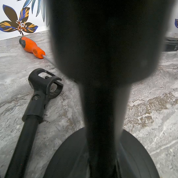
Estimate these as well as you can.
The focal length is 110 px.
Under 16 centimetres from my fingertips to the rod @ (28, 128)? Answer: yes
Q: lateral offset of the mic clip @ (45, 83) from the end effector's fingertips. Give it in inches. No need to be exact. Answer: About 4 inches to the left.
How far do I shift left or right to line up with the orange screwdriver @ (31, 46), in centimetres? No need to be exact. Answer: Roughly 19 centimetres to the left for the orange screwdriver @ (31, 46).
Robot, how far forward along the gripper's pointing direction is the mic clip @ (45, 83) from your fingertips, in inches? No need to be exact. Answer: That'd be 3 inches.
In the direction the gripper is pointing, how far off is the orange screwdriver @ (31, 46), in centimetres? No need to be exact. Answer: 23 centimetres in the pointing direction.
